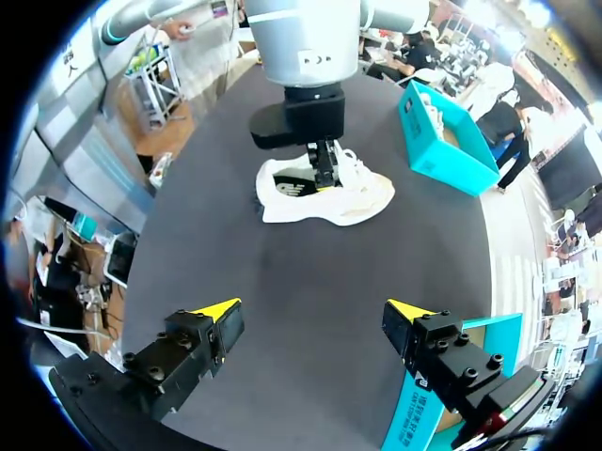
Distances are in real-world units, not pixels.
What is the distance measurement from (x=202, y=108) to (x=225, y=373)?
3.774 ft

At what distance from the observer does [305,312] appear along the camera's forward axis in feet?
1.116

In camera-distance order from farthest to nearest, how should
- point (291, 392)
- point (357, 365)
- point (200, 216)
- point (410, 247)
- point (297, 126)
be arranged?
1. point (410, 247)
2. point (200, 216)
3. point (357, 365)
4. point (291, 392)
5. point (297, 126)

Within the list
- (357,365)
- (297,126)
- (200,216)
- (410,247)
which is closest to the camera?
(297,126)

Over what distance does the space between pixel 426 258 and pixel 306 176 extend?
33.2cm

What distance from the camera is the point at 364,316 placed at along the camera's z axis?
13.82 inches

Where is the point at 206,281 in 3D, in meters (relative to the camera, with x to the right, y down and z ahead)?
(-0.206, 0.096, 0.331)

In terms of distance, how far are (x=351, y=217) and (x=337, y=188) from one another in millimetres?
90

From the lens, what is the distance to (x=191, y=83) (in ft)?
2.041

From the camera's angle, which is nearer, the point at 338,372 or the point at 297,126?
the point at 297,126

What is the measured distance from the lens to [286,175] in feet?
1.214

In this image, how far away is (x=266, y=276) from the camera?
35.3 cm

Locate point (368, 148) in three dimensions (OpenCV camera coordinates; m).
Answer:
(0.150, -0.228, 0.503)

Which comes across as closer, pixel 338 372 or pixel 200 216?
pixel 338 372

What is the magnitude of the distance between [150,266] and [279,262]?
0.973 feet

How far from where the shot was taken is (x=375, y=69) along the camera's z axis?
4.918 ft

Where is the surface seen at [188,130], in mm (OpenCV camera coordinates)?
(-1156, -931, 1379)

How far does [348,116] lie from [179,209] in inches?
21.50

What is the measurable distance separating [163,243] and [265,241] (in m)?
0.237

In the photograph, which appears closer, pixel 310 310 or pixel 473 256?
pixel 310 310

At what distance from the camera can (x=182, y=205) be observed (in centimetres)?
37.5

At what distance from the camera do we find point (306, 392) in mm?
283

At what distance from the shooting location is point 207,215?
376 mm
